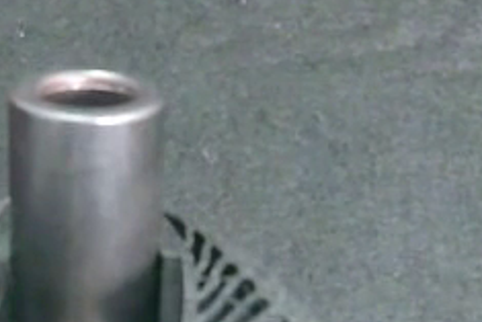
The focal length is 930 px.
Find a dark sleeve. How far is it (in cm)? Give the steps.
Location: (85, 210)
Opposite edges: (13, 227), (156, 227)
Size in pixels = 156 - 13 = 143 px
Real size ≈ 1.8 cm
Distance = focal length × real size / size in pixels = 930 × 1.8 / 143 = 11.7 cm
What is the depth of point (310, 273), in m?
0.198
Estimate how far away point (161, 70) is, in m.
0.211
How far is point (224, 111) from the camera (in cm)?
20.8
